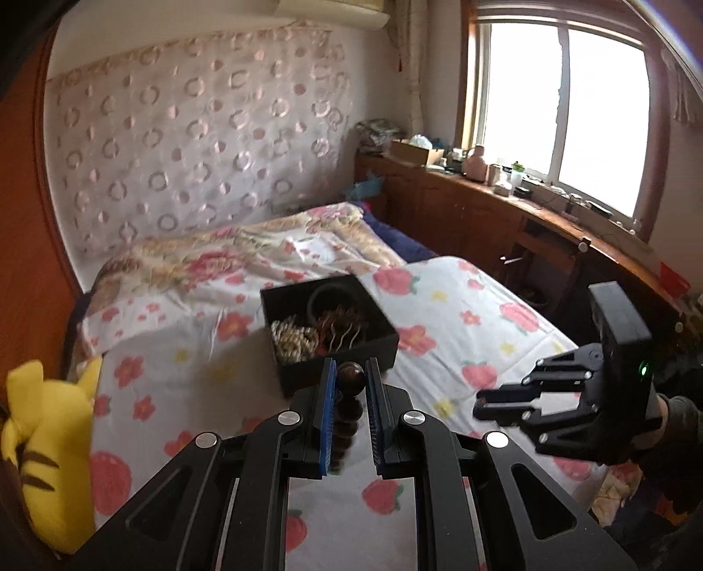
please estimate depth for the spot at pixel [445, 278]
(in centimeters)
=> 47.8 centimeters
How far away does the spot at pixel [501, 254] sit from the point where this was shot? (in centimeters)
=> 131.8 centimeters
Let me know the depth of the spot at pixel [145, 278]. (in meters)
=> 0.853 meters
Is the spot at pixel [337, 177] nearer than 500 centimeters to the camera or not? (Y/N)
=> Y
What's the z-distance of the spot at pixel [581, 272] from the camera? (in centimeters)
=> 61.3 centimeters
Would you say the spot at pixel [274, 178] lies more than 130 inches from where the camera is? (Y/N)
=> N
